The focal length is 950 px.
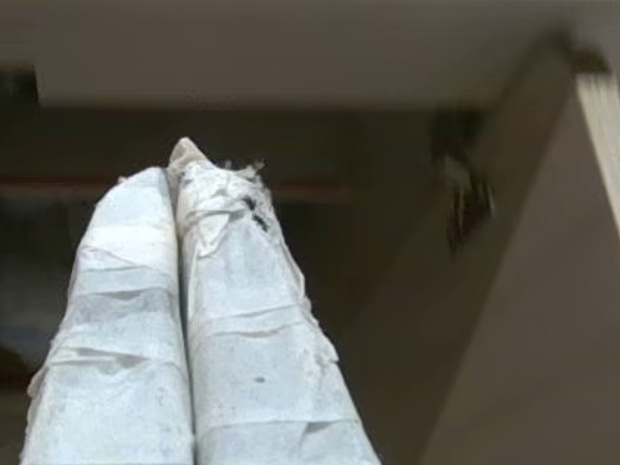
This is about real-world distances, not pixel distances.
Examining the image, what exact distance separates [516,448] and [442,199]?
0.136m

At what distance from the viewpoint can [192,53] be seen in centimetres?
38.6

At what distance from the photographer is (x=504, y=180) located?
1.510ft

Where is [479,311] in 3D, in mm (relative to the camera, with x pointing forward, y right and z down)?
(501, 81, 40)

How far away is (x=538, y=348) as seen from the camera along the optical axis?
445mm

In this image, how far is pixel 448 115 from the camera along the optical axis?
501 millimetres

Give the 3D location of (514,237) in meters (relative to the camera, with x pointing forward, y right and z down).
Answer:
(0.456, 0.088, 0.003)

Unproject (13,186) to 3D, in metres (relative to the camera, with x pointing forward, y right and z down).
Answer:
(0.751, -0.240, -0.038)

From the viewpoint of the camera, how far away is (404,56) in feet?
1.327

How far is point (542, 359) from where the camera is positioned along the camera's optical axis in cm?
43.9

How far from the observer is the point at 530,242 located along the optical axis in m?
0.441

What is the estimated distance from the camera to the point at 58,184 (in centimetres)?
74.7

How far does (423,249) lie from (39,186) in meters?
0.337

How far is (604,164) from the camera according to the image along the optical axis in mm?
382
